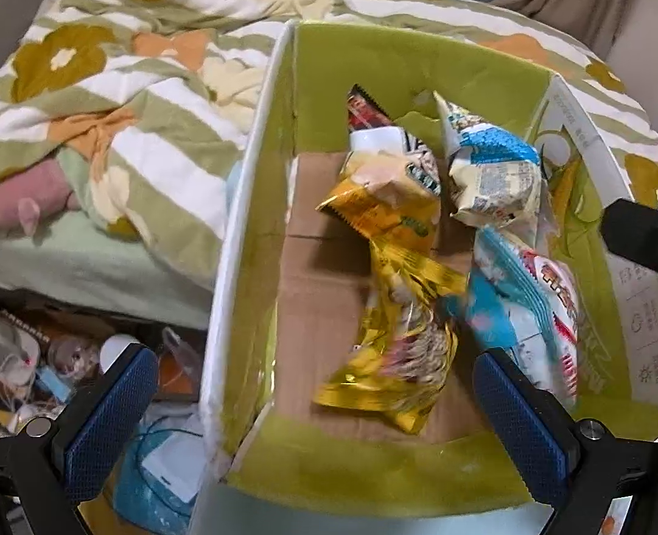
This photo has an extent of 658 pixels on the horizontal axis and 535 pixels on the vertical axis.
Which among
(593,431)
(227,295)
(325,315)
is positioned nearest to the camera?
(593,431)

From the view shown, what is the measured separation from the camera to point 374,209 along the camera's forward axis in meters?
0.246

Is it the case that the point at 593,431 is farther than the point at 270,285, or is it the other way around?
the point at 270,285

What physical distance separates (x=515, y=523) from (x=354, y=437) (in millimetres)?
155

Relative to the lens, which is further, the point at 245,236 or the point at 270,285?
the point at 270,285

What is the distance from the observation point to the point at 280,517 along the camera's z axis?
0.213 meters

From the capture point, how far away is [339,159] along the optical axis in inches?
13.48

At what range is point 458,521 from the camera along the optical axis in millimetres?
217

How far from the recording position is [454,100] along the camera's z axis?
308 mm

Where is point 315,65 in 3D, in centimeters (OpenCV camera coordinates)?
(-1.0, -16.6, 27.7)

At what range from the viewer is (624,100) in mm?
823

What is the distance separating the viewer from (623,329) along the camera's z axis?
0.198 m

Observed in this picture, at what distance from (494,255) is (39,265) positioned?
0.758 meters

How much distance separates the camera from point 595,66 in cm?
89.1

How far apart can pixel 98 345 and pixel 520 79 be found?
108.3cm

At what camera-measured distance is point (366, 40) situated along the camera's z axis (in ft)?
0.870

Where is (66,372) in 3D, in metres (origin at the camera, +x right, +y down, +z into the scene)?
(-0.724, 0.302, 0.825)

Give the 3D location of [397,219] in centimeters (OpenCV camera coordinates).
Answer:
(4.8, -3.4, 25.9)

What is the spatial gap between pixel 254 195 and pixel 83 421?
12.8cm

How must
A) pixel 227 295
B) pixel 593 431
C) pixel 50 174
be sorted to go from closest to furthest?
pixel 593 431
pixel 227 295
pixel 50 174

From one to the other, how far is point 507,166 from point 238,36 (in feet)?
2.600

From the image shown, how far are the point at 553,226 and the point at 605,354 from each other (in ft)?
0.417

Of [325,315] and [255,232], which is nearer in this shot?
[255,232]
